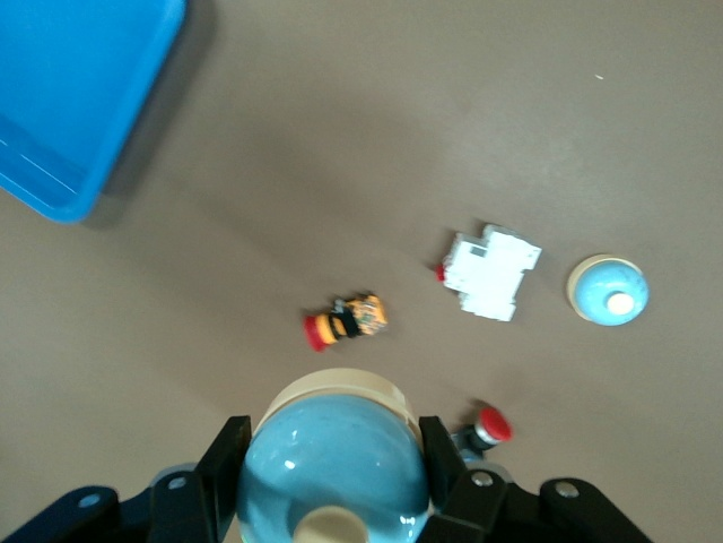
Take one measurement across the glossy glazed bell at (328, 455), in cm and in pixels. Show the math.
Physical span ~ 5.2 cm
Edges: (245, 455), (423, 455)
Apparent span = 423 - 245 = 178 px
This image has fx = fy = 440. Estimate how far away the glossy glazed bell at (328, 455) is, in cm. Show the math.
Distance from the camera = focal length * physical span / apparent span = 440 * 5.2 / 178 = 12.9 cm
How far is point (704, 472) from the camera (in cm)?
45.5
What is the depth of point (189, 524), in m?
0.089
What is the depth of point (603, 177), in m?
0.378
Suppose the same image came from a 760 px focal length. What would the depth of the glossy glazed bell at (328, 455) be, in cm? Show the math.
Distance from the camera = focal length * physical span / apparent span = 760 * 5.2 / 178 = 22.2 cm
